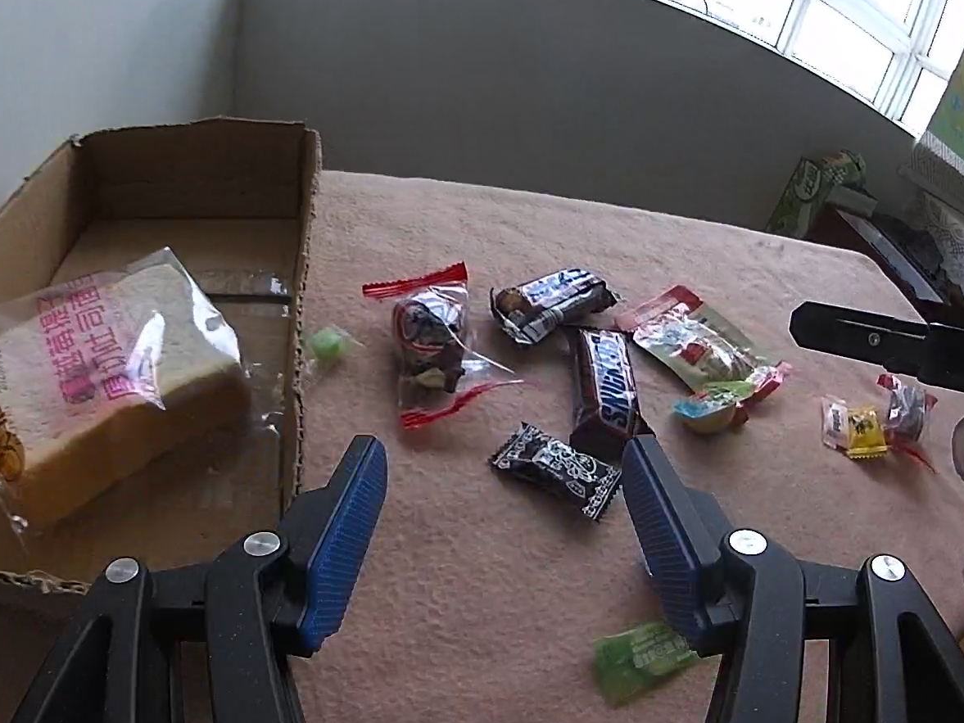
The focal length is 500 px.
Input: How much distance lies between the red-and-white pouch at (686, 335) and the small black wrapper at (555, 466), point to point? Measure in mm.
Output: About 139 mm apart.
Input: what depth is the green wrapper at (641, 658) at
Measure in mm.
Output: Approximately 141 mm.
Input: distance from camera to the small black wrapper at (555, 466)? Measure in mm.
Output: Approximately 193 mm.
